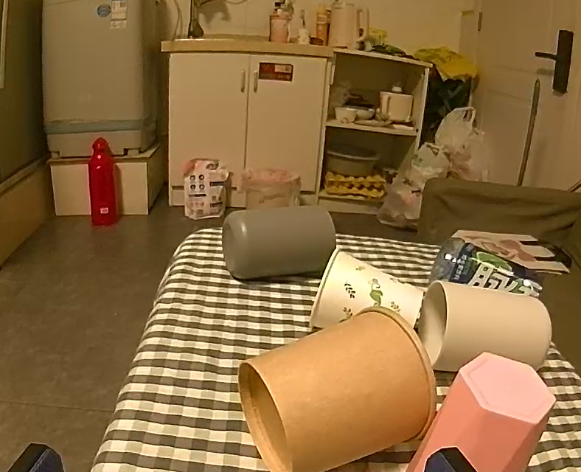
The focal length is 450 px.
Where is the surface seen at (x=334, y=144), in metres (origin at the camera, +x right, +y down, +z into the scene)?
(0.223, -0.460, 2.247)

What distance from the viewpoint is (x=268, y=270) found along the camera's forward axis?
0.444 meters

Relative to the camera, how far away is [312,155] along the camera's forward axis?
6.876 feet

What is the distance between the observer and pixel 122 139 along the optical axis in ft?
6.167

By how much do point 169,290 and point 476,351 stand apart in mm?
278

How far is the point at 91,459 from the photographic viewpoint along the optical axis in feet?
2.488

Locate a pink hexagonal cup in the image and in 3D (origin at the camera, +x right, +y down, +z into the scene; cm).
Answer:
(480, 445), at (8.8, 8.9, 17.5)

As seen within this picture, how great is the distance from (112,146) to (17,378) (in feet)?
3.992

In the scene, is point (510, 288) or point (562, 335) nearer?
point (510, 288)

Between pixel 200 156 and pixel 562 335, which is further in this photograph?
pixel 200 156

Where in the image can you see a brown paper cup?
[340, 397]

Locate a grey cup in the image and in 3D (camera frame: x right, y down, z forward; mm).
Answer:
(279, 243), at (-11, 7, 437)

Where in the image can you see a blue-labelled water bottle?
(487, 268)

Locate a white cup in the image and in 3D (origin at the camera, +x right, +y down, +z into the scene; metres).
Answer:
[487,327], at (0.150, 0.063, 0.314)

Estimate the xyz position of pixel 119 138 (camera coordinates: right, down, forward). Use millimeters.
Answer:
(-736, -453, 1874)

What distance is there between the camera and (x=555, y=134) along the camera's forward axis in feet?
5.044

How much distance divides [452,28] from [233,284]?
241.0cm

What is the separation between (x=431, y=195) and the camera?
125.0cm

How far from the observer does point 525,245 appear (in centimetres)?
121.2

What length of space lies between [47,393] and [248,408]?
883mm

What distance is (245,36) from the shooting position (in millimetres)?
2199

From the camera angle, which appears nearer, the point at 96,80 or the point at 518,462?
the point at 518,462

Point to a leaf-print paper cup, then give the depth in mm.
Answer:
(362,290), 348 mm
